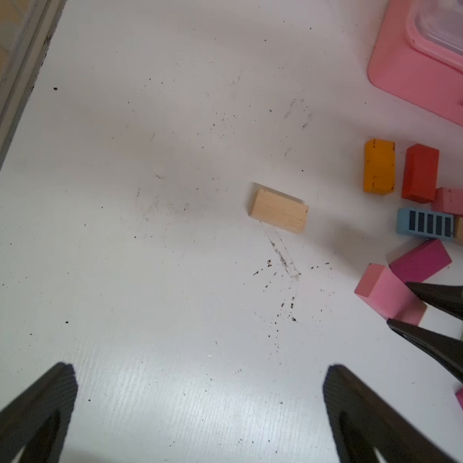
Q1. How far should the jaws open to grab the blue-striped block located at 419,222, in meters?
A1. roughly 0.030 meters

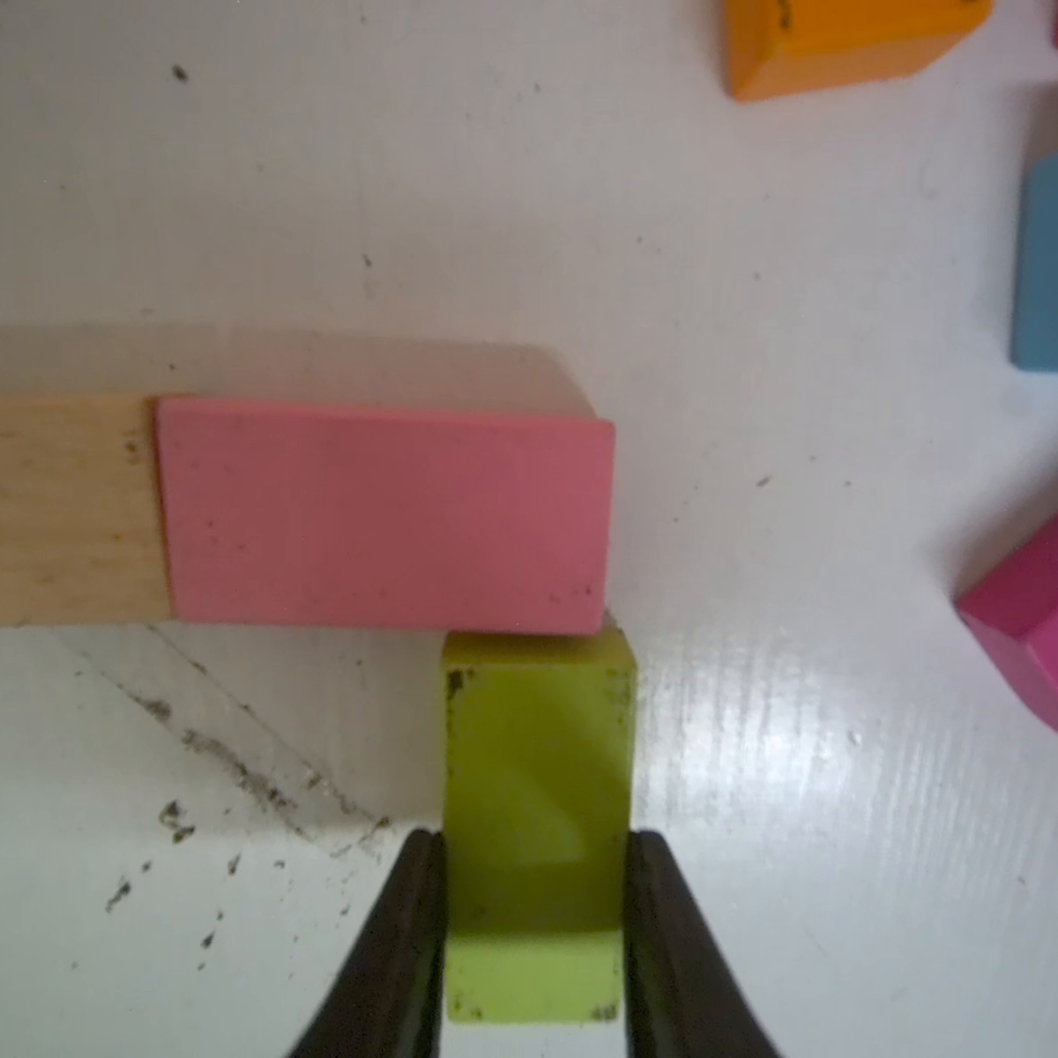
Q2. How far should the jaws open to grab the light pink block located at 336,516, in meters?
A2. roughly 0.028 meters

